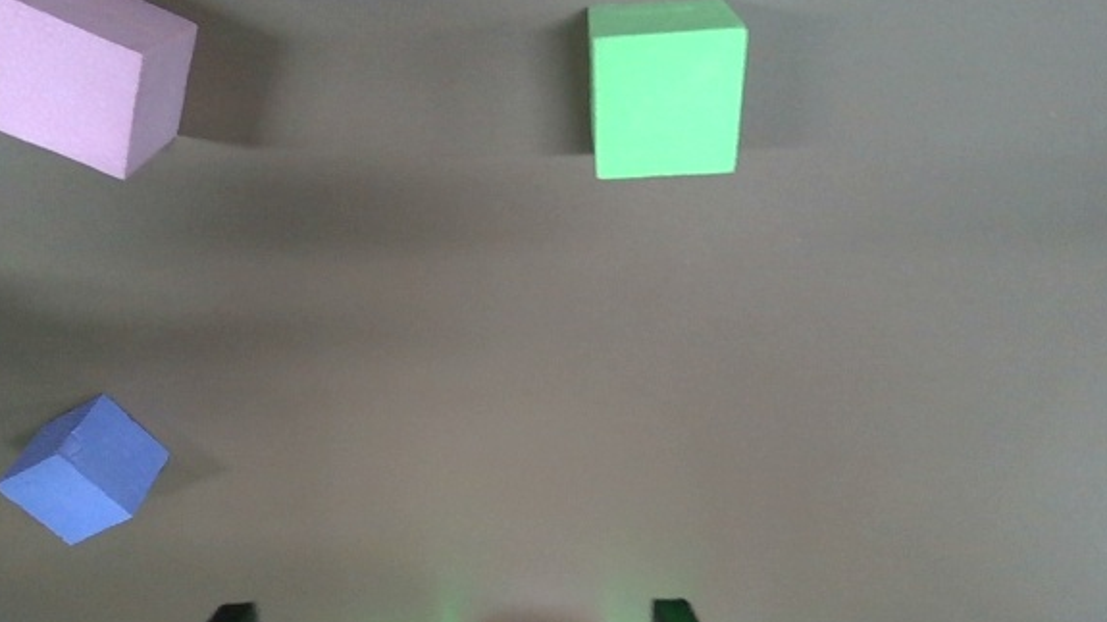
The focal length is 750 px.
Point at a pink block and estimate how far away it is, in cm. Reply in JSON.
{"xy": [91, 72], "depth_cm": 30.7}
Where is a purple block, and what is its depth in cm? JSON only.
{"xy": [83, 470], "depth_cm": 44.9}
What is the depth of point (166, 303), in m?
0.444
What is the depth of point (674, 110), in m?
0.308
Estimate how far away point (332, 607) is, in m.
0.606
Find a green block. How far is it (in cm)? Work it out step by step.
Pixel: (667, 87)
Edge pixels: (666, 2), (673, 175)
Size in the image = √((673 - 666)² + (175 - 2)²) = 173 px
Real size ≈ 7.6 cm
Depth = focal length · real size / size in the image = 750 · 7.6 / 173 = 32.9 cm
